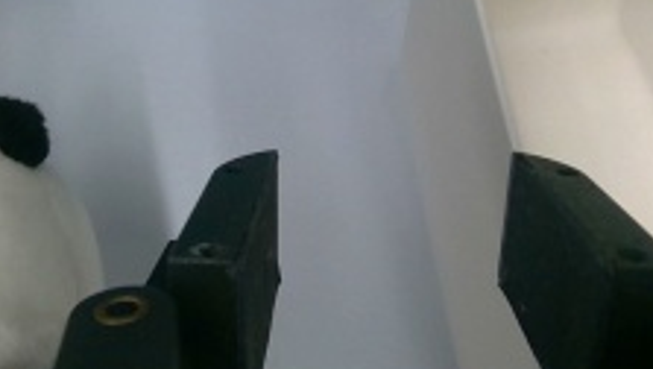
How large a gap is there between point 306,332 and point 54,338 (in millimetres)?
107

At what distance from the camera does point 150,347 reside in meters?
0.064

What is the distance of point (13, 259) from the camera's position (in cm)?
18.4

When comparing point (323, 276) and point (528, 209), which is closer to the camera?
point (528, 209)

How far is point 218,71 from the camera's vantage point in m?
0.294

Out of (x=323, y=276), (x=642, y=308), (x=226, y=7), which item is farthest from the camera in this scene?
(x=226, y=7)

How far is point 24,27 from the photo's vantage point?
0.978ft

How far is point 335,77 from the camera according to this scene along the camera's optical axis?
0.966 feet

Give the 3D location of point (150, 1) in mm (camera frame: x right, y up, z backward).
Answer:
(-84, 88, -302)

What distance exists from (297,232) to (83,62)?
0.128 meters

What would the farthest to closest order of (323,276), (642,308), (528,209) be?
(323,276), (528,209), (642,308)

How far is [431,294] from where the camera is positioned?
27.2 centimetres

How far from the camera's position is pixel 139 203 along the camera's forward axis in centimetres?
27.9

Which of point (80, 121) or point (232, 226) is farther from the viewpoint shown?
point (80, 121)

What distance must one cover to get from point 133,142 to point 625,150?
0.723ft

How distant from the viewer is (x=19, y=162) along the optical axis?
203 mm

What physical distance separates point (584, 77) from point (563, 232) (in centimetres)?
23.3

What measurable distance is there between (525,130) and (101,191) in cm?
19.1

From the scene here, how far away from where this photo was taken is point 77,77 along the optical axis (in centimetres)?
29.2

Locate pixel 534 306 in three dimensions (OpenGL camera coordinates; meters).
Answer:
(0.030, -0.017, -0.092)

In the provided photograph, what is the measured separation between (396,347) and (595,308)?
7.89 inches

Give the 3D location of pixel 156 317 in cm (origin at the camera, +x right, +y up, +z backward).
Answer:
(-1.8, -1.4, -6.8)
